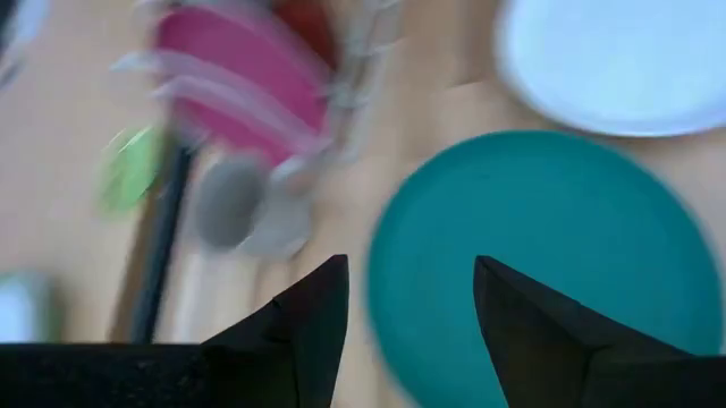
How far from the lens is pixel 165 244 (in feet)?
1.626

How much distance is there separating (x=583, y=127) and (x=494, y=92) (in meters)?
0.094

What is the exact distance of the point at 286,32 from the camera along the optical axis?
33.3 centimetres

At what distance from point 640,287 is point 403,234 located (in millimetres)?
192

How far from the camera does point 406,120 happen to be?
405 mm

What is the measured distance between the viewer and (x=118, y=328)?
0.505 meters

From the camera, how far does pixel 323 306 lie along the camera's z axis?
7.3 cm

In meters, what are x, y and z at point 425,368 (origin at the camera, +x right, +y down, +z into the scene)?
(0.051, 0.138, 0.312)

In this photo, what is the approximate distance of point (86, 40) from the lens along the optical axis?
81.2 cm

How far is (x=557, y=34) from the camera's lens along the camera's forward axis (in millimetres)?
357

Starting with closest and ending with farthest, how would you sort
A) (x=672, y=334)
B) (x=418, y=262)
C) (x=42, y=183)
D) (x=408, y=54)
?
1. (x=672, y=334)
2. (x=418, y=262)
3. (x=408, y=54)
4. (x=42, y=183)

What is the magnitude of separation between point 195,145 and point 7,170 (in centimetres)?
56.9

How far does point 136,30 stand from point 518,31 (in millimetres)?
739

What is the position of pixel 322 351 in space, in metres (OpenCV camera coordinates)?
(-0.009, 0.029, 0.073)

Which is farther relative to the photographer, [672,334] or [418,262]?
[418,262]

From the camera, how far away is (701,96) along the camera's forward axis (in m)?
0.291

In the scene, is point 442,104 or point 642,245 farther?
point 442,104

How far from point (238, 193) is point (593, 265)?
1.110 feet

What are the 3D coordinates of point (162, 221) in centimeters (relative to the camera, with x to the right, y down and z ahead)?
(-28.4, 2.0, 50.9)

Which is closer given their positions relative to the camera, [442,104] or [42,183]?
[442,104]

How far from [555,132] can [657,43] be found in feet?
0.389

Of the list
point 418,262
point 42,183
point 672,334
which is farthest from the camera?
point 42,183

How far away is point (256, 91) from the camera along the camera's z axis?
361 millimetres
